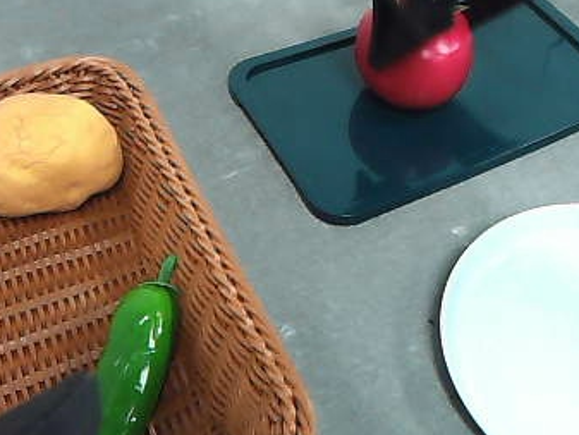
1. How far away from the viewer does the green chili pepper near x=133, y=382 sit? A rough figure will do. Spell it out.
Thirty-seven centimetres
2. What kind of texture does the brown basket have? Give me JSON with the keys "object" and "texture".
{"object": "brown basket", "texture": "woven"}
3. dist the green chili pepper near x=133, y=382 to pixel x=476, y=301? A rough figure will do. Spell it out.
Nineteen centimetres
4. Depth to pixel x=476, y=301, please. A rough figure will do. Spell it out.
Forty-four centimetres
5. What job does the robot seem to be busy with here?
Picking up or placing food items
6. What's the distance from my viewpoint to pixel x=390, y=71? A rough figure will do. Spell it out.
Fifty centimetres
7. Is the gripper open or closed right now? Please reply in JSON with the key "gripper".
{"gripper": "open"}
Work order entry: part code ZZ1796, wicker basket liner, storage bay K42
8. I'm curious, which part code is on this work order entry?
The part code on the work order entry is ZZ1796.
